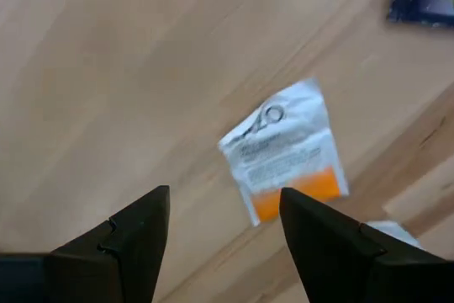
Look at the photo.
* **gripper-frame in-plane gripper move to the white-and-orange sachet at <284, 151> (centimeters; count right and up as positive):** (3.6, 0.1)
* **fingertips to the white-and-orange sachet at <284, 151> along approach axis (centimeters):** 5.6
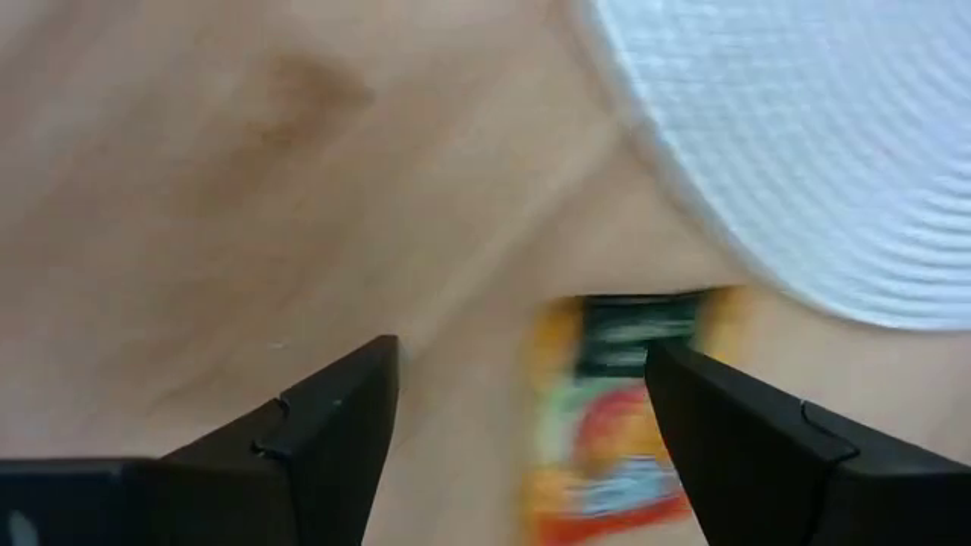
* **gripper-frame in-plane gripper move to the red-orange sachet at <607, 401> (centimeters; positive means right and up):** (2.2, -2.2)
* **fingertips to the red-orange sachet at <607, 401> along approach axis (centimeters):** 1.8
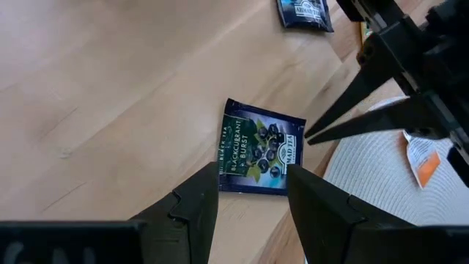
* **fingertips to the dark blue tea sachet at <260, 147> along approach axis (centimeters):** 6.8
